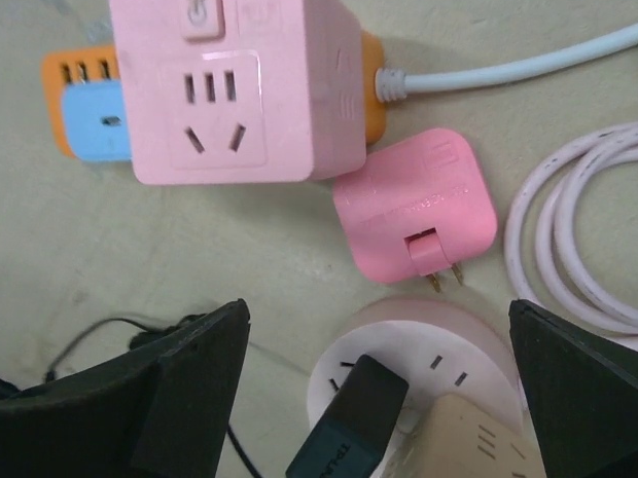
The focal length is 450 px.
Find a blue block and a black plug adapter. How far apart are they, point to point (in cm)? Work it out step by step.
Blue block: at (93, 105), depth ~ 15.7 cm
Black plug adapter: at (345, 446), depth ~ 15.4 cm
Offset in the image plane ~ 14.9 cm
Depth offset = 15.7 - 15.4 = 0.3 cm
Total distance = sqrt(offset in the image plane**2 + depth offset**2) = sqrt(14.9**2 + 0.3**2) = 14.9 cm
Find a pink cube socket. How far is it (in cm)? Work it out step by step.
Pixel: (414, 206)
Opposite edges: (349, 240), (487, 189)
Size in pixels = sqrt((487 - 349)**2 + (240 - 189)**2) = 147 px
Physical size ~ 6.2 cm
Distance from the camera = focal length * physical size / size in pixels = 450 * 6.2 / 147 = 19.0 cm
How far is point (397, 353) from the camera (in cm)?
19.7
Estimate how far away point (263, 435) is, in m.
0.260
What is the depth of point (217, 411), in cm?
12.2
